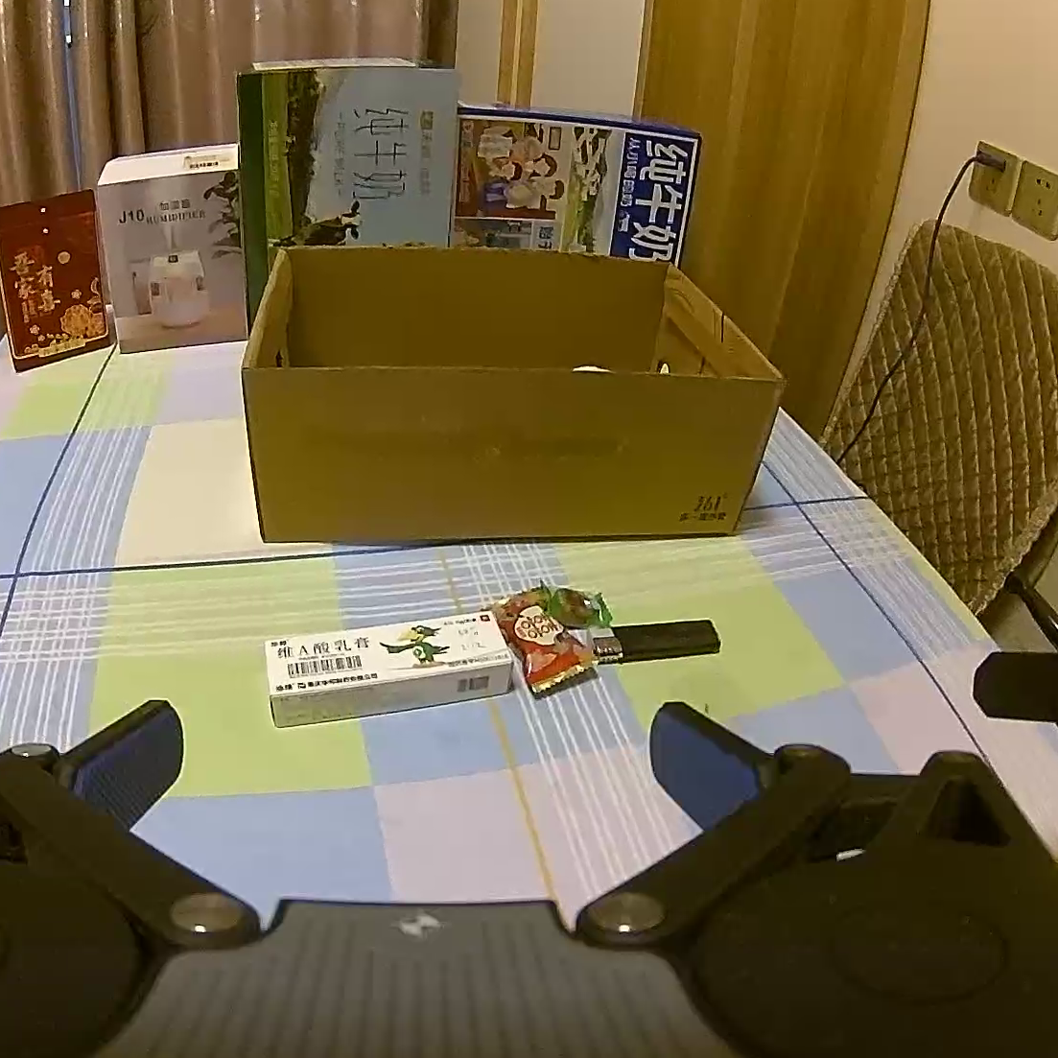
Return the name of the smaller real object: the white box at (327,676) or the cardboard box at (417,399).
white box

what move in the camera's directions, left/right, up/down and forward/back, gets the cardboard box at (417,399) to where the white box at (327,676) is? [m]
0.045 left, 0.147 down, 0.047 back

